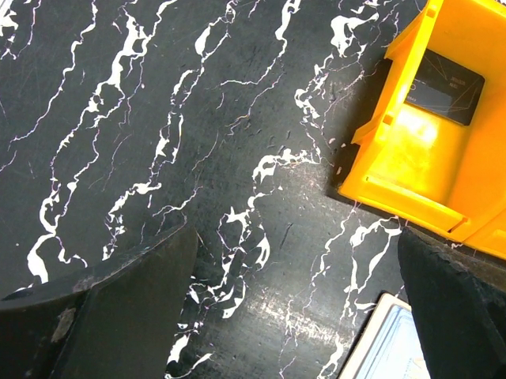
### Say the black card at (447, 87) is blown rightward. Does it drift toward the edge or the middle of the image?
the edge

### To reach the black card at (447, 87) from the image centre, should the gripper move towards or away from the image's left edge?
away from

